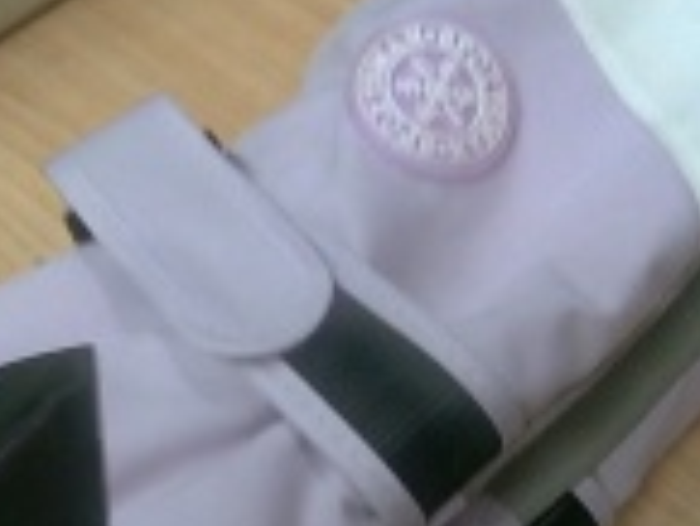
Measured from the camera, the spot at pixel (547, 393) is 6.1 in away.
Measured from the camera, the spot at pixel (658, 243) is 6.3 in away.
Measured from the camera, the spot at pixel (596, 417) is 7.3 in away.
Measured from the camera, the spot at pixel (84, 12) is 14.3 in away.
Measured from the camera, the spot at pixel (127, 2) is 14.2 in away.
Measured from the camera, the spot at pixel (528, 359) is 6.1 in away.
